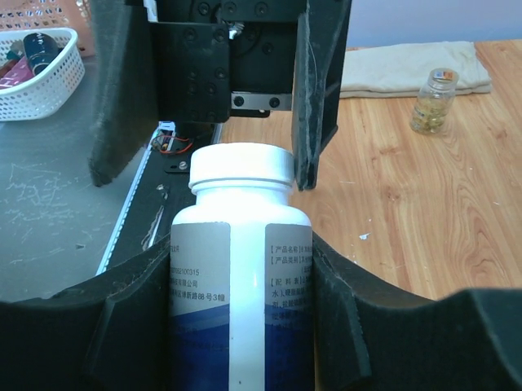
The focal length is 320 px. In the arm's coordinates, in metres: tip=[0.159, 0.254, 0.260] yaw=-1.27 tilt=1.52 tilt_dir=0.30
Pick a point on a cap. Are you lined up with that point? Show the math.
Cap: at (240, 167)
Spot straight below the gripper: (244, 235)
Error right in the image ≈ 0.004 m
Error up in the image ≈ -0.010 m (as if seen from straight overhead; perspective puts the point's pixel above the landing spot)
Image right, in the arm's axes = (cos(yaw), sin(yaw)) = (cos(-1.27), sin(-1.27)) = (0.296, -0.955)
Image up, in the arm's axes = (-sin(yaw), cos(yaw)) = (0.955, 0.296)
Move = error right × image right + error up × image up = 0.004 × (0.296, -0.955) + (-0.010) × (0.955, 0.296) = (-0.008, -0.007) m
Target = tip + move = (0.159, 0.254) + (-0.008, -0.007) = (0.151, 0.247) m
Distance to move = √((-0.008)² + (-0.007)²) = 0.011 m
Lined up (within 0.02 m)? 0.011 < 0.02, so yes
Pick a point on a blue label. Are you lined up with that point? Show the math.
Blue label: at (201, 346)
Spot straight below the gripper: (244, 235)
Error right in the image ≈ -0.008 m
Error up in the image ≈ -0.055 m
Image right, in the arm's axes = (cos(yaw), sin(yaw)) = (cos(-1.27), sin(-1.27)) = (0.296, -0.955)
Image up, in the arm's axes = (-sin(yaw), cos(yaw)) = (0.955, 0.296)
Move = error right × image right + error up × image up = -0.008 × (0.296, -0.955) + (-0.055) × (0.955, 0.296) = (-0.055, -0.009) m
Target = tip + move = (0.159, 0.254) + (-0.055, -0.009) = (0.104, 0.245) m
Distance to move = √((-0.055)² + (-0.009)²) = 0.056 m
Lined up (within 0.02 m)? 0.056 ≥ 0.02, so no
